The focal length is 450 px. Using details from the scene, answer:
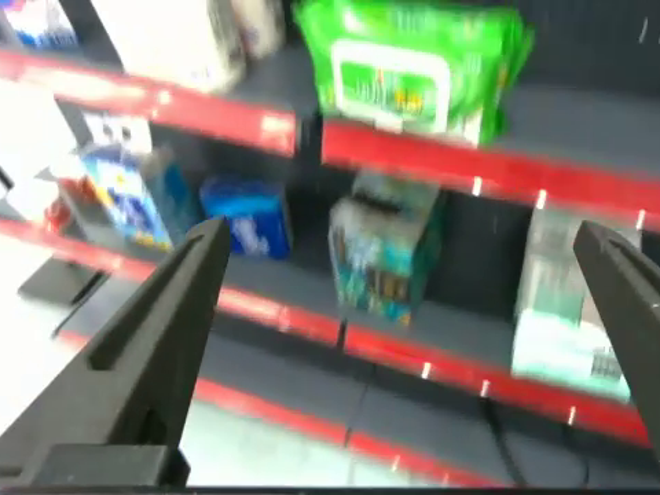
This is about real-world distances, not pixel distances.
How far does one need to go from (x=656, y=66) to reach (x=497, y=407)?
31.01 inches

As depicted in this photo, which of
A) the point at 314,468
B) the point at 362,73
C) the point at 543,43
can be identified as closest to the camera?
the point at 362,73

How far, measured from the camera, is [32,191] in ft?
3.615

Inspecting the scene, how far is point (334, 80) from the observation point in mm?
477

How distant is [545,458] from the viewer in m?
0.945

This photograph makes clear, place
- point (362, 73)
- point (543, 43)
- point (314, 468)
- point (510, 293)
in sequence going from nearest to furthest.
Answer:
point (362, 73) → point (543, 43) → point (510, 293) → point (314, 468)

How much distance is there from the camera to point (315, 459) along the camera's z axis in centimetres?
111.3

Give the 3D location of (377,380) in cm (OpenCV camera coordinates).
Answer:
(11.8, 33.0, 110.5)

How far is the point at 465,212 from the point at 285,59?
1.624ft

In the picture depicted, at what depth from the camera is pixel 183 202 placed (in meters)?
1.053

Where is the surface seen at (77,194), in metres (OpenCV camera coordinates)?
(-0.578, -0.121, 1.086)

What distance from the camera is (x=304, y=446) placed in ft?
3.719

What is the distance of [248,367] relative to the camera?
1.195 m

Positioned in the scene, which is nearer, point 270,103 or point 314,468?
point 270,103

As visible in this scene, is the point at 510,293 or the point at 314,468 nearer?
the point at 510,293

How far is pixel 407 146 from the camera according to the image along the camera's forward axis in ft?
1.574

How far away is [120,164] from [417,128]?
0.675 meters

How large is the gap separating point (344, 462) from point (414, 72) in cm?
97.5

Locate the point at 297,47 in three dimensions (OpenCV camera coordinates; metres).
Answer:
(-0.045, -0.282, 0.643)

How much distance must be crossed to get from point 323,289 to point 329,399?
351 millimetres

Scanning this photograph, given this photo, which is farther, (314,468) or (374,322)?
(314,468)

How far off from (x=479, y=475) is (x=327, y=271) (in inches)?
21.84

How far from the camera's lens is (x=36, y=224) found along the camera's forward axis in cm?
110.9
